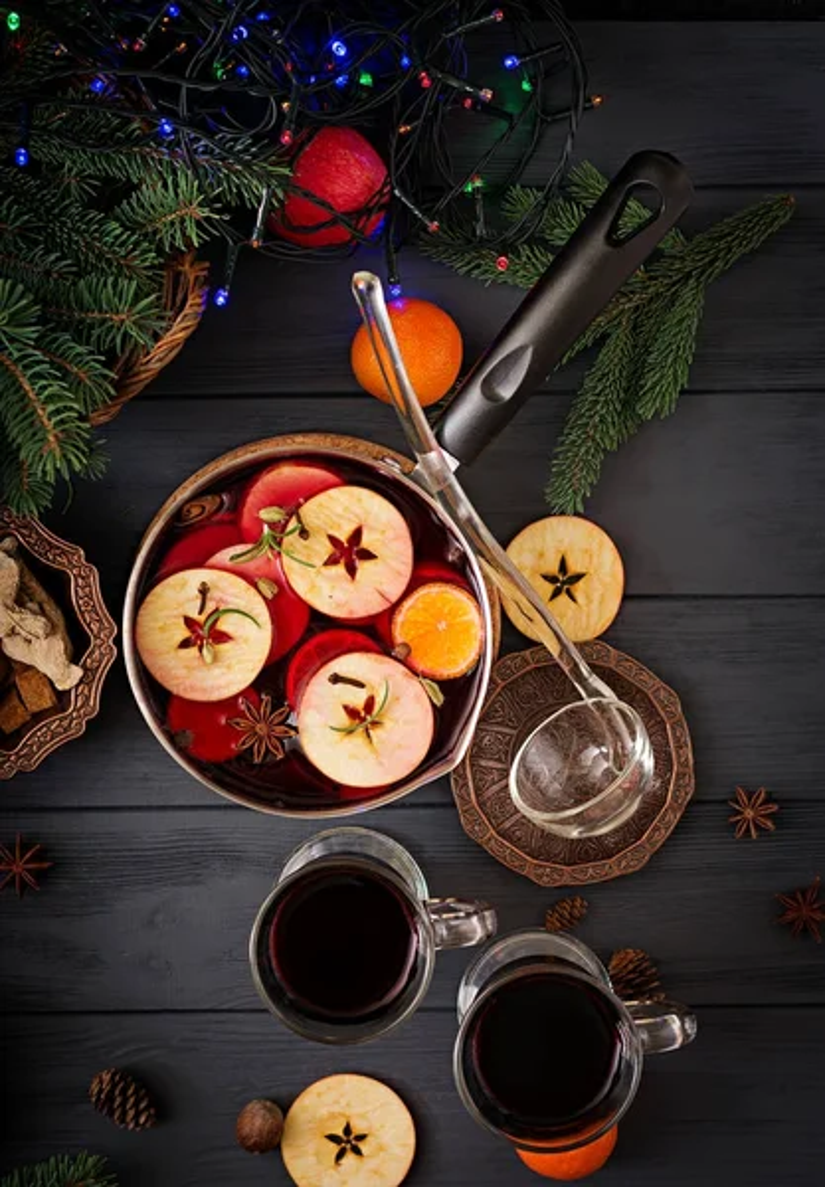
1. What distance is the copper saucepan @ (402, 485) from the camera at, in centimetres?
94.6cm or so.
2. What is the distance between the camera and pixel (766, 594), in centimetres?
About 103.4cm.
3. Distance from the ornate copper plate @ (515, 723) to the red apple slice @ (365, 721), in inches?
Somewhere around 4.5in.
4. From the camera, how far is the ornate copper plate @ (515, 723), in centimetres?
The depth is 101.3cm.
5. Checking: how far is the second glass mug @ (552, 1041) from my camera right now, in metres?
0.953m, roughly.
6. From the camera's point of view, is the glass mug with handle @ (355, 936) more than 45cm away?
Yes.
